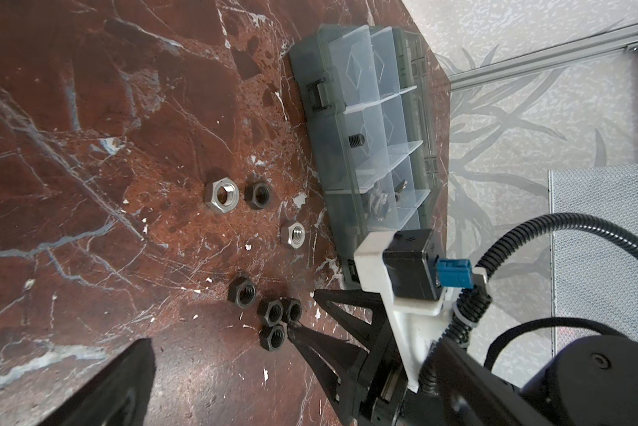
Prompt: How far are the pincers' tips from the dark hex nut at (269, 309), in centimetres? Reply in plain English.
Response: Straight-line range from the fingertips to the dark hex nut at (269, 309): 15.9 centimetres.

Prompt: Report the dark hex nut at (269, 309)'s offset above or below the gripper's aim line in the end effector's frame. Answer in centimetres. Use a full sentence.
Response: In gripper coordinates, the vertical correction needed to align with the dark hex nut at (269, 309) is 10.5 centimetres down.

